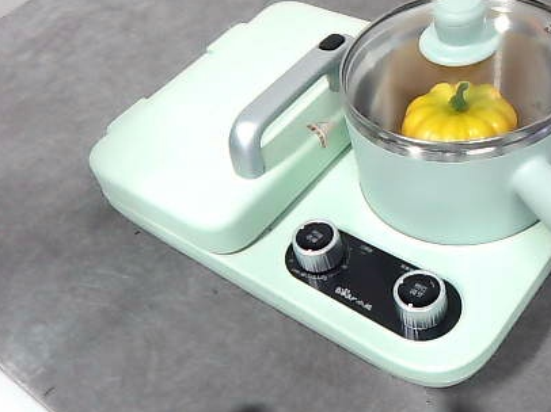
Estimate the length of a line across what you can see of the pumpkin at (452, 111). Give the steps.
True size ≈ 7.5 cm
Edge pixels: (406, 111), (516, 111)
Apparent size = 516 − 406 = 110 px
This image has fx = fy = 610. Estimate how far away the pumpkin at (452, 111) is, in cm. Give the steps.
Distance = focal length × true size / apparent size = 610 × 7.5 / 110 = 41.6 cm
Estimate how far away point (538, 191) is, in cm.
36.0
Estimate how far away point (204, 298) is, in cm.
49.1
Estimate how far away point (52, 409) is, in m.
0.451
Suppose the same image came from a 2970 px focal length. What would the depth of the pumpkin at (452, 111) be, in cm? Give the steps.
Distance = focal length × true size / apparent size = 2970 × 7.5 / 110 = 202.5 cm
